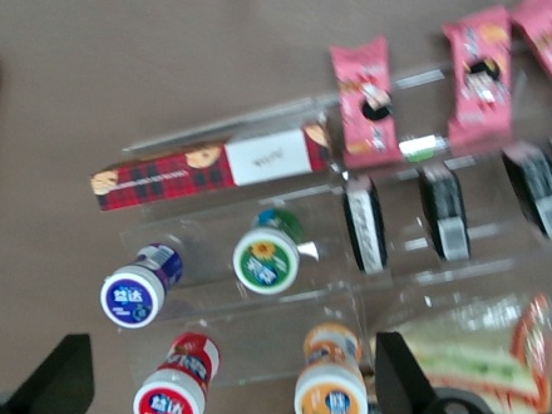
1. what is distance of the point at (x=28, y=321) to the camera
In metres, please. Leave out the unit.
0.668
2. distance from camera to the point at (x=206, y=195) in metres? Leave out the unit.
0.568
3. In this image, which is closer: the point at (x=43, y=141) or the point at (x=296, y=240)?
point at (x=296, y=240)
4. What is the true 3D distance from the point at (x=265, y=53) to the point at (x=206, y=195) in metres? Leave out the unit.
0.177
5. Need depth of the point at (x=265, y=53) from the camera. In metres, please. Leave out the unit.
0.533
